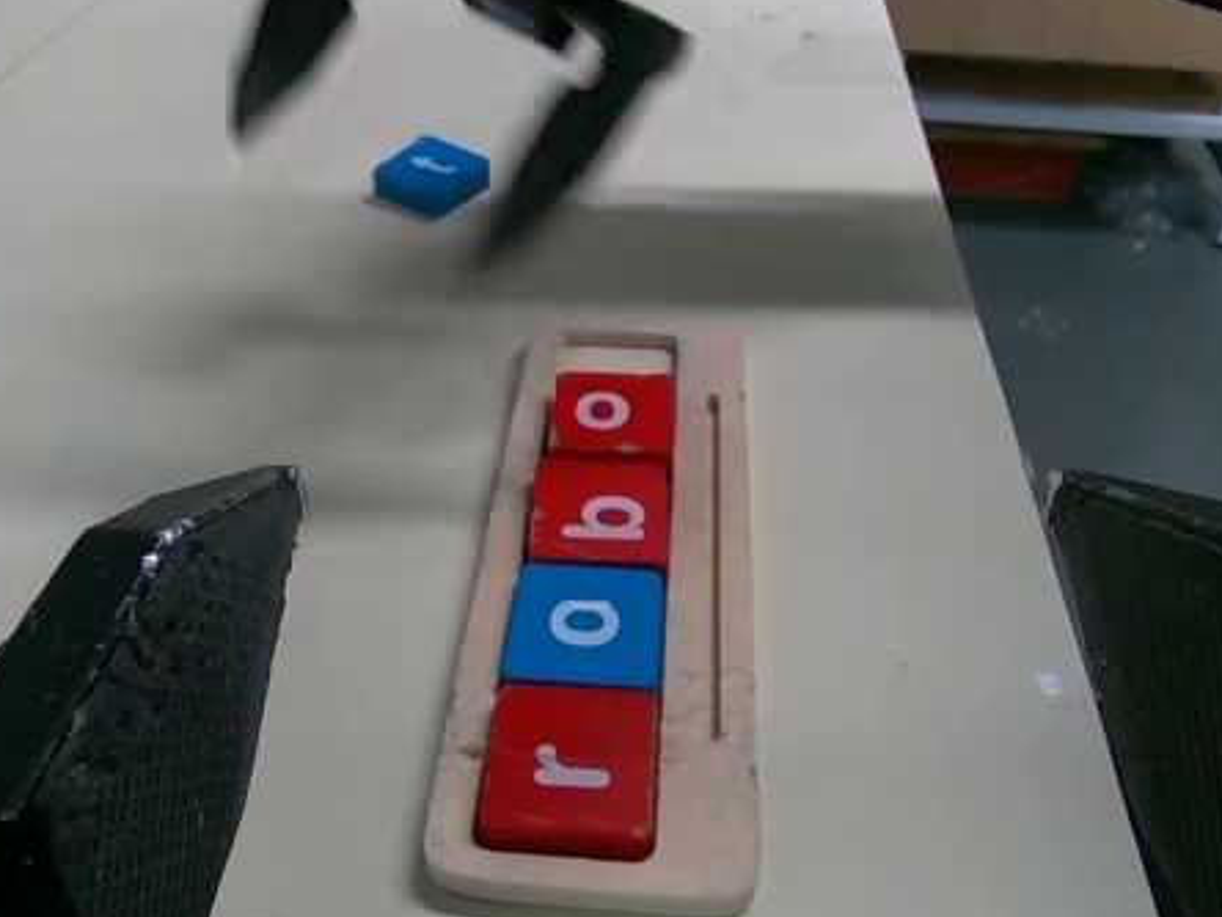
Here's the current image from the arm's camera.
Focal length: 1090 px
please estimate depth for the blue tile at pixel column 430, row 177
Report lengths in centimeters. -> 37.3
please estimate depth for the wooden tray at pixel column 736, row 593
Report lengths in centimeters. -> 23.9
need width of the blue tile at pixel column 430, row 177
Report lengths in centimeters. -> 4.0
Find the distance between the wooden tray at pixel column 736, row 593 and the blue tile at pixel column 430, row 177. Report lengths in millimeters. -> 200
